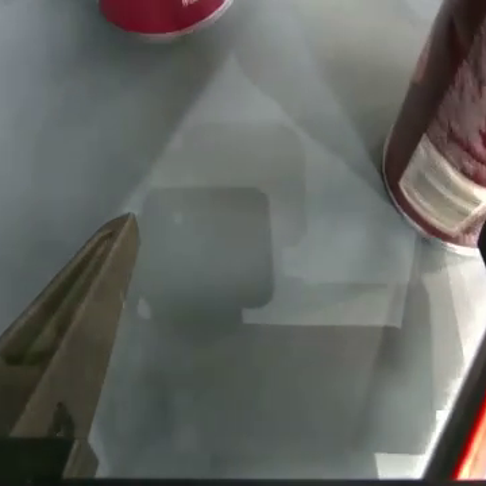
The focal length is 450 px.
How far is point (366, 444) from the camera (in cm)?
14.9
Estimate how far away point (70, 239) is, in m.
0.181
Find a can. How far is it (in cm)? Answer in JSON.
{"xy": [176, 20], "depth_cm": 19.2}
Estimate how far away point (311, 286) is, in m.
0.165
